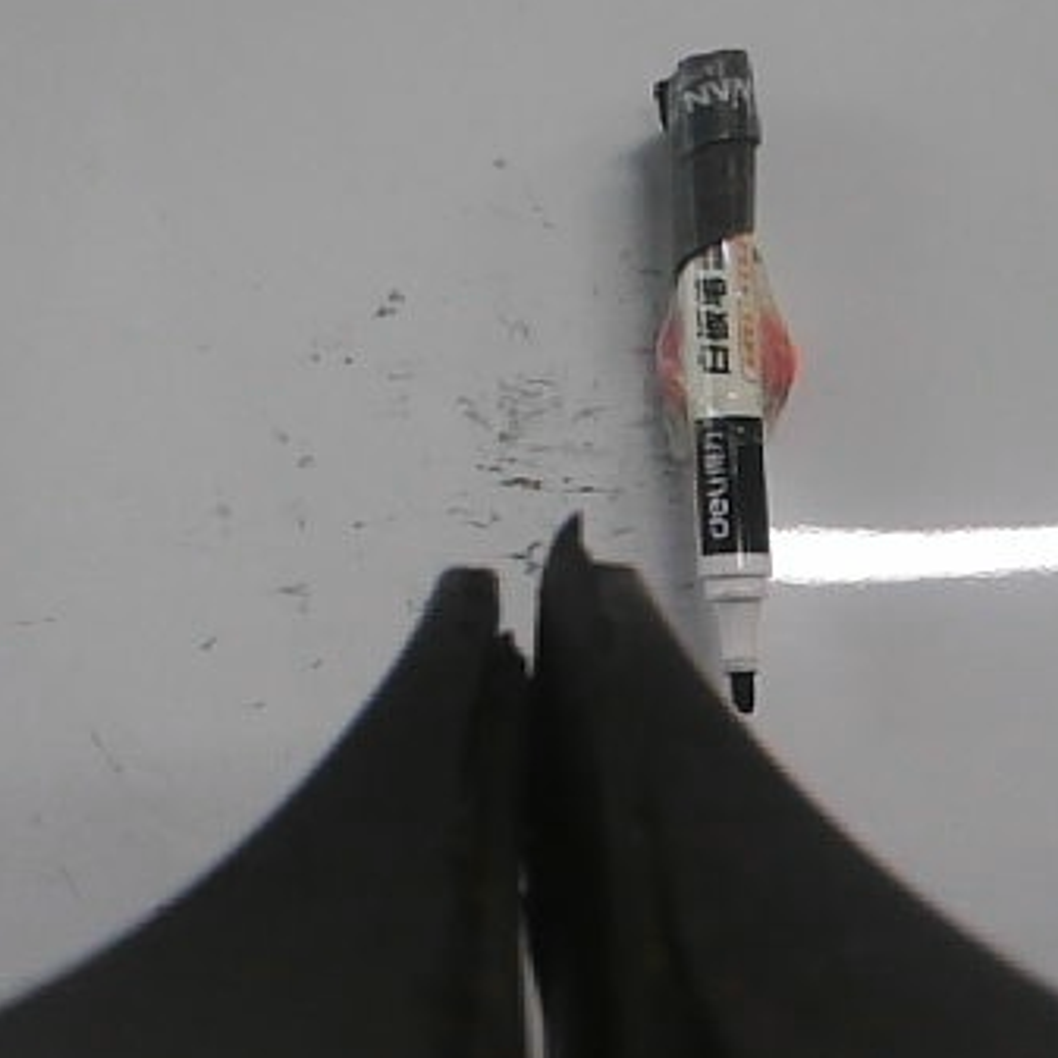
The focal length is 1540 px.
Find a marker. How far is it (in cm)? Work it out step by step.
Pixel: (720, 350)
Edges: (680, 63), (763, 597)
Apparent size = sqrt((763 - 680)**2 + (597 - 63)**2) = 540 px
Actual size ~ 11.3 cm
Depth = focal length * actual size / apparent size = 1540 * 11.3 / 540 = 32.2 cm
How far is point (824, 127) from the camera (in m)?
0.351
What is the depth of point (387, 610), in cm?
33.2
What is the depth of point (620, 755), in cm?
8.9
